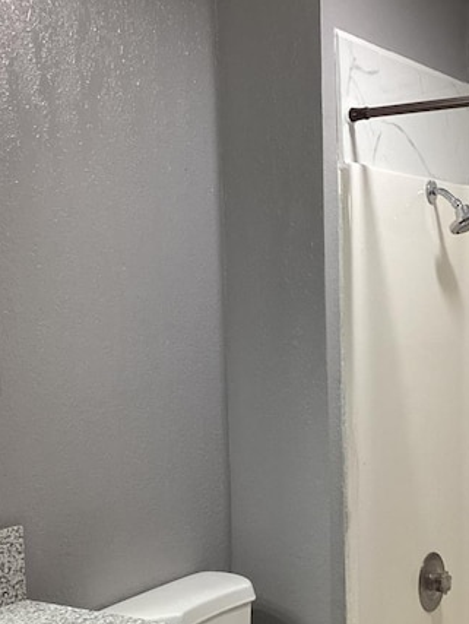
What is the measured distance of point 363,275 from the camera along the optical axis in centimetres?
277

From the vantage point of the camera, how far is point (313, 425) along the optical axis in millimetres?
2728

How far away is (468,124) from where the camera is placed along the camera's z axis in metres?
3.42

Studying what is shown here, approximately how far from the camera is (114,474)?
2524 millimetres

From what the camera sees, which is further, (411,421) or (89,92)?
(411,421)

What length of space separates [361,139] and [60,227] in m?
0.83

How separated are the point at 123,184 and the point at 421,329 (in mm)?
907

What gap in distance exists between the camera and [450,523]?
3131 millimetres

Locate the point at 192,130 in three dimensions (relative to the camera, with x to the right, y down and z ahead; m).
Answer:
(-0.10, -0.43, 2.78)

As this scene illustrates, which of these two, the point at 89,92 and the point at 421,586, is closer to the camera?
the point at 89,92

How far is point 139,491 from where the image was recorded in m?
2.59

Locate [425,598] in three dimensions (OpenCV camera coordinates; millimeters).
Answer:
(511, 765, 2992)

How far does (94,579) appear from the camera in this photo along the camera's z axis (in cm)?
245

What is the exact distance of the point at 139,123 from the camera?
8.58ft

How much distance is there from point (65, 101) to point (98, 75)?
122 mm

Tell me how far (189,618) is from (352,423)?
2.08ft

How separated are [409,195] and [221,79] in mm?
554

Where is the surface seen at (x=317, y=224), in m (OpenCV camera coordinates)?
(0.20, -0.20, 2.71)

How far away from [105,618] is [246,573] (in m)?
0.79

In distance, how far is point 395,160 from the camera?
297 centimetres
